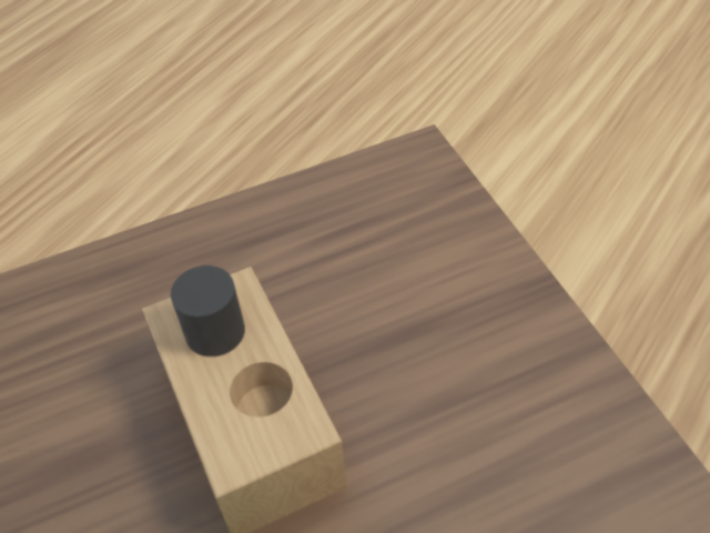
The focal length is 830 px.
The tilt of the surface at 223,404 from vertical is 90°.
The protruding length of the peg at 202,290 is 2cm.
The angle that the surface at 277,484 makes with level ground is 90°.
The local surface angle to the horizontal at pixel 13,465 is 0°.
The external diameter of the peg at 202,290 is 2cm.
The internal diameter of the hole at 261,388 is 2cm.
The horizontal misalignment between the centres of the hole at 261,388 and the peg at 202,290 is 3cm.
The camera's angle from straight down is 39°.
